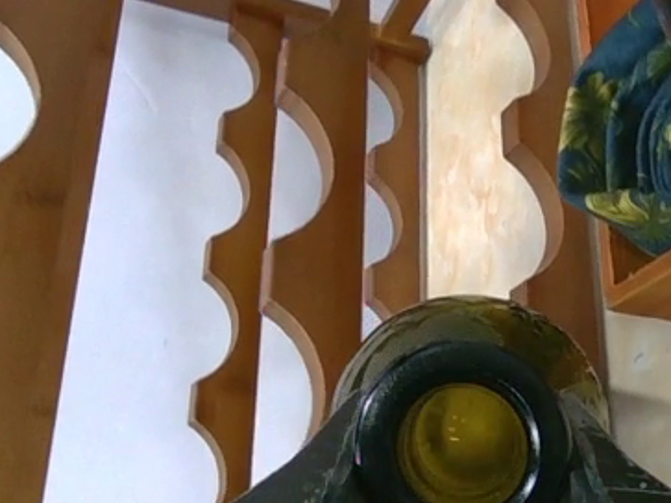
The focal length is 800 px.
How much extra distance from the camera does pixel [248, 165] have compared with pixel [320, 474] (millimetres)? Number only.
466
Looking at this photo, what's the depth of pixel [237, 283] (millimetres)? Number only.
527
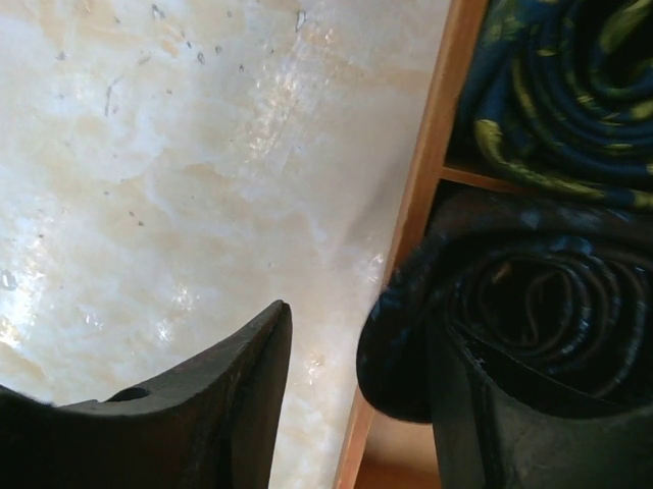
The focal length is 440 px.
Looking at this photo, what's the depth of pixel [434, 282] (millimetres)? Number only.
121
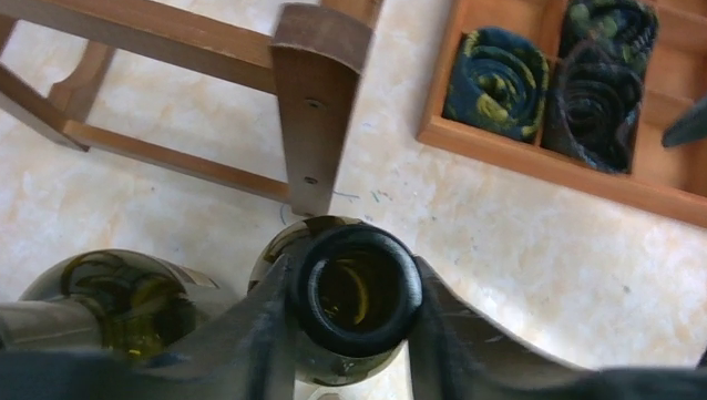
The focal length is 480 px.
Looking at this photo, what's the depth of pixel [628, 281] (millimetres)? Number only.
418
